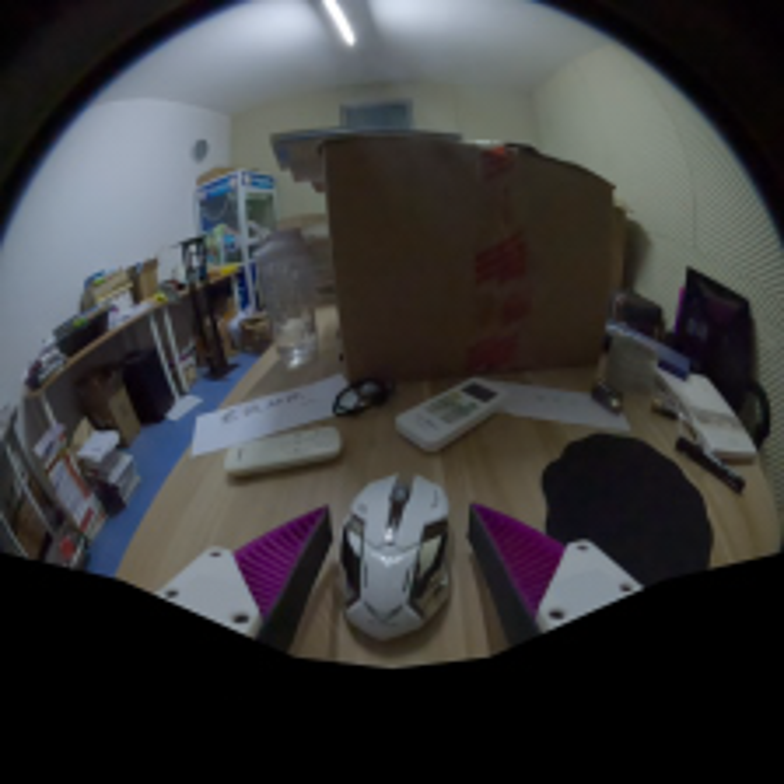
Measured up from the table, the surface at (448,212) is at 215 millimeters.
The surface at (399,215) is 212 millimeters above the table.
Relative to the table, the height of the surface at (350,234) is 195 millimeters.
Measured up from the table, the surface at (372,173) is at 265 millimeters.
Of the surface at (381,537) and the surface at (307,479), the surface at (307,479) is lower.
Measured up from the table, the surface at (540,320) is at 79 millimeters.
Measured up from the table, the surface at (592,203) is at 259 millimeters.
